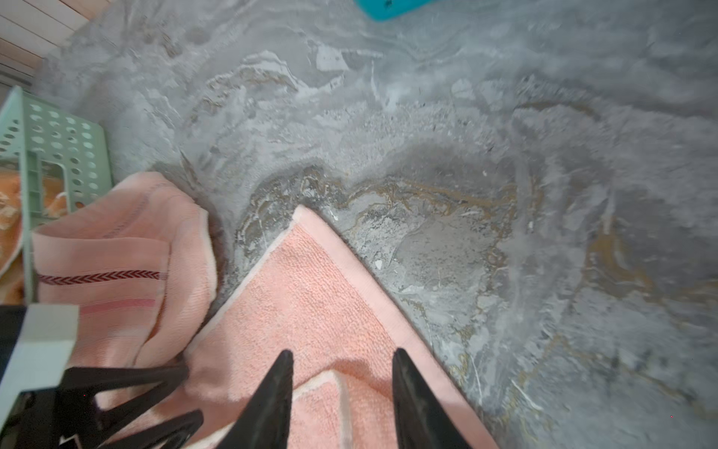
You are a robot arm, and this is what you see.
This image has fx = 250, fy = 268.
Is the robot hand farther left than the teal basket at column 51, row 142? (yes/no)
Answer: No.
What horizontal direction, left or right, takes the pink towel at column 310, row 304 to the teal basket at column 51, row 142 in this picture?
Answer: left
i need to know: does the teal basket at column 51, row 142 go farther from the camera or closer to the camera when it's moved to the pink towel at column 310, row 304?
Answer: closer
